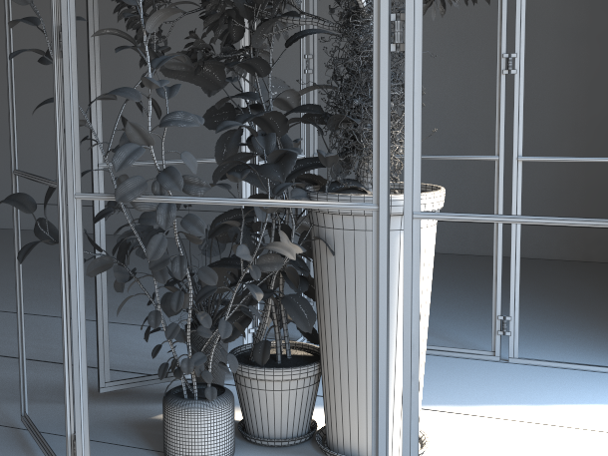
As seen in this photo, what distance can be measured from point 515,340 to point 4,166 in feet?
23.5

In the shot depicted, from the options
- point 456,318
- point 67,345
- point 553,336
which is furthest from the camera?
point 456,318

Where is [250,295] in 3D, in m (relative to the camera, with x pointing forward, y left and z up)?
(3.69, 0.22, -0.28)

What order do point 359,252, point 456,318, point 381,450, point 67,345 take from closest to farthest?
point 381,450 → point 67,345 → point 359,252 → point 456,318

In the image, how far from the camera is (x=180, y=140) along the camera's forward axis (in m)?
9.38

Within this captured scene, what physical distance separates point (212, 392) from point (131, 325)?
7.88ft

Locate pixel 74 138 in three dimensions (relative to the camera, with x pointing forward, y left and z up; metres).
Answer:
(2.97, 0.78, 0.31)

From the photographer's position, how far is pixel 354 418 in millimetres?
3576

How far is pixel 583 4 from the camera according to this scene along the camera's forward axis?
7.82m

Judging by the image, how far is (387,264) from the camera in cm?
263

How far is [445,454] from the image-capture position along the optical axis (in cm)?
370

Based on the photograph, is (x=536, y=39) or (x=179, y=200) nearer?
(x=179, y=200)

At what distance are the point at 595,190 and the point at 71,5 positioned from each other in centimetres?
613

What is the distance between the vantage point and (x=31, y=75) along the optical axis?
9947 mm

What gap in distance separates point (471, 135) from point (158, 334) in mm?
4003

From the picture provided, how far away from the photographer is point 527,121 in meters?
8.12

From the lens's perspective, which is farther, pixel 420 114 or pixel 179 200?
pixel 179 200

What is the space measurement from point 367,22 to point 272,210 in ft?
2.79

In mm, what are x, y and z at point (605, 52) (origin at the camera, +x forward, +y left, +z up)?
(7816, -2637, 1538)

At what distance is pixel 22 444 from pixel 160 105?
6.08 meters

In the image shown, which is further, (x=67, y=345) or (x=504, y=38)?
(x=504, y=38)

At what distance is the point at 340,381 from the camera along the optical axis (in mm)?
3578

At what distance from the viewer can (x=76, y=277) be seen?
303 centimetres
